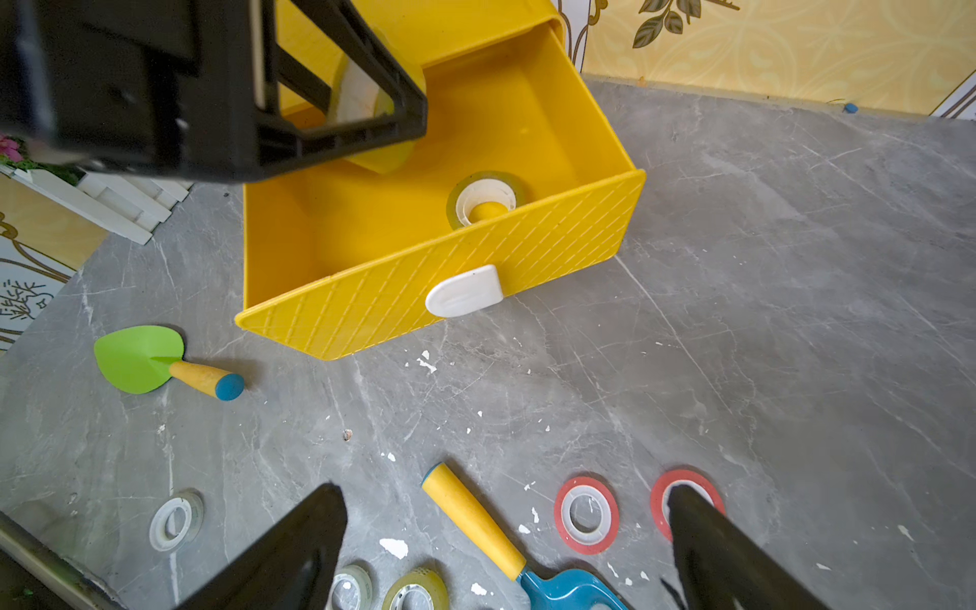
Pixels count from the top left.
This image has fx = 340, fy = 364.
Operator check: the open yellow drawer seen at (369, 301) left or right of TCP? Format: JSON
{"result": "left"}

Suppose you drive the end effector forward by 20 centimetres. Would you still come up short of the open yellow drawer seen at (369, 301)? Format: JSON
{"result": false}

